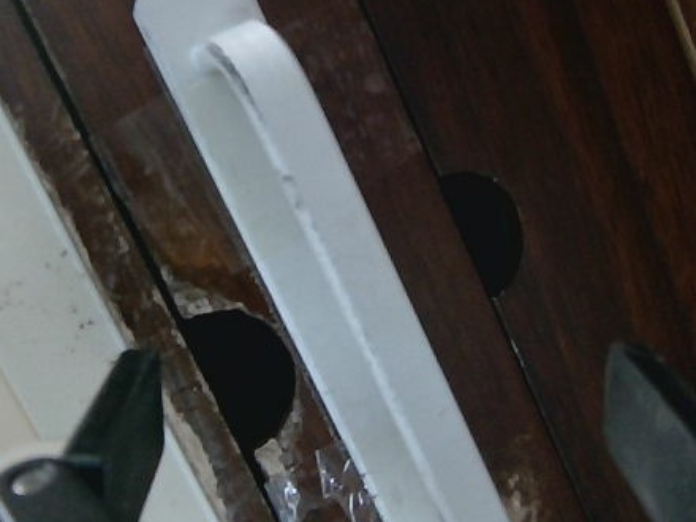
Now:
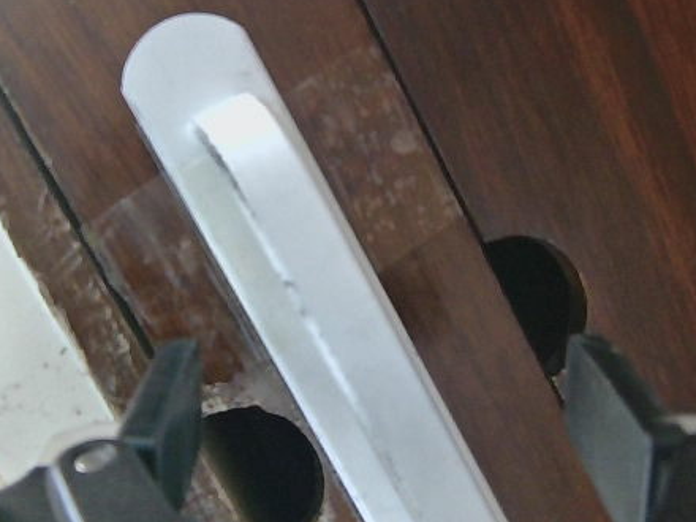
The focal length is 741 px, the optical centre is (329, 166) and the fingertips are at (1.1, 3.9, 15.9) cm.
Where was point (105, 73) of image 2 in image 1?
[118, 1]
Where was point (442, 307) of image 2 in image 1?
[402, 229]
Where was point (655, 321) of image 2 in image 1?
[580, 255]
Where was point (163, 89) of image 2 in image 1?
[171, 17]
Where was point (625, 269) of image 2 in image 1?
[556, 208]
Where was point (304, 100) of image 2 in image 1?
[292, 40]
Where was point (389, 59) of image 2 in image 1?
[365, 11]
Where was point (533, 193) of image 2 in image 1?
[481, 136]
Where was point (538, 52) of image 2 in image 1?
[489, 16]
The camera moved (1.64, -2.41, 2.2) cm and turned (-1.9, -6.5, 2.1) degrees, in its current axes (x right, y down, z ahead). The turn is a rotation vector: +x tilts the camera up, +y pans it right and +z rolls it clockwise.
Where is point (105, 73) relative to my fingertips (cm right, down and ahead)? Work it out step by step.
Match in image 1: (118, 1)
Lens distortion: small
With the camera's turn undone = (118, 1) rotated by (1.9, 6.5, -2.1) degrees = (199, -14)
Shift in x = 199 - 105 = 94 px
Pixels from centre = 199 - 329 = -130 px
Depth = (focal length · move right - pixels from centre · move ahead) / shift = (741 · 1.64 - (-130) · 2.2) / 94 = (1215.24 - (-286)) / 94 = 1501.24 / 94 = 16.0 cm
Right of the camera = (x - centre x) · depth / focal length = (105 - 329) · 16.0 / 741 = -4.8 cm
Down from the camera = (y - centre y) · depth / focal length = (73 - 166) · 16.0 / 741 = -2.0 cm
From the fingertips = (right, down, depth) - fingertips = (-4.8, -2.0, 16.0) - (1.1, 3.9, 15.9) = (-5.9, -5.9, 0.1) cm
Would the fingertips close on that exact spot? no
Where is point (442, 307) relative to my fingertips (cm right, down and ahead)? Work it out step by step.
Match in image 1: (402, 229)
Lens distortion: small
With the camera's turn undone = (402, 229) rotated by (1.9, 6.5, -2.1) degrees = (490, 201)
Shift in y = 201 - 307 = -106 px
Pixels from centre = 201 - 166 = 35 px
Depth = (focal length · move down - pixels from centre · move ahead) / shift = (741 · (-2.41) - 35 · 2.2) / (-106) = (-1785.81 - 77) / (-106) = -1862.81 / (-106) = 17.6 cm
Right of the camera = (x - centre x) · depth / focal length = (442 - 329) · 17.6 / 741 = 2.7 cm
Down from the camera = (y - centre y) · depth / focal length = (307 - 166) · 17.6 / 741 = 3.3 cm
From the fingertips = (right, down, depth) - fingertips = (2.7, 3.3, 17.6) - (1.1, 3.9, 15.9) = (1.6, -0.6, 1.7) cm
Would the fingertips close on that exact spot? no
